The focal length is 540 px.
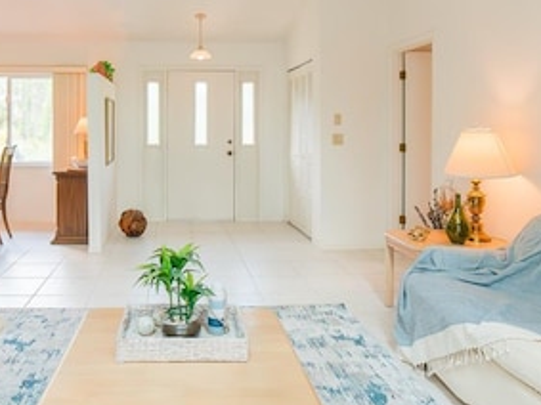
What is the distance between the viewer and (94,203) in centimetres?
516

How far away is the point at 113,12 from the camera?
5535 millimetres

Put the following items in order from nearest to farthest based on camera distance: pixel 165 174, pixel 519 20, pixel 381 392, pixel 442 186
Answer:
pixel 381 392, pixel 519 20, pixel 442 186, pixel 165 174

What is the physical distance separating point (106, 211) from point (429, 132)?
3.33 m

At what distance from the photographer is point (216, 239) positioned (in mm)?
5902

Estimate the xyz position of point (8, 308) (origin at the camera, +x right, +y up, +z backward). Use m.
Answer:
(-1.78, -0.72, -3.52)

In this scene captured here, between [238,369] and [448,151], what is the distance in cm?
304

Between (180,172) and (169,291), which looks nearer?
(169,291)

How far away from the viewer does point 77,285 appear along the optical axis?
410 cm

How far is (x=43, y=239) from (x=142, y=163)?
5.57ft

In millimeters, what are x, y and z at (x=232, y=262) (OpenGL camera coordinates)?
(-377, -519, -4942)

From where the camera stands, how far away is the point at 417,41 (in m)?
4.73

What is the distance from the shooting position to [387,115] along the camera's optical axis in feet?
17.6

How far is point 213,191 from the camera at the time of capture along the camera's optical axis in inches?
278

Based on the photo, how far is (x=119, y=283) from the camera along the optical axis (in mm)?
4200

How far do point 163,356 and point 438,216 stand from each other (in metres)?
2.59

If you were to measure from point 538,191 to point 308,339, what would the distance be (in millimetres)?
1595

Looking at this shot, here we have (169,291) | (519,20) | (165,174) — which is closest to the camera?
(169,291)

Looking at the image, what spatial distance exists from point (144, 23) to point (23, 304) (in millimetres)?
3637

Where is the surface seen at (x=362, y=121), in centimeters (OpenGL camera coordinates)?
(86, 82, -543)

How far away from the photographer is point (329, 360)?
3.02 metres

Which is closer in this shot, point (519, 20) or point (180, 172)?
point (519, 20)
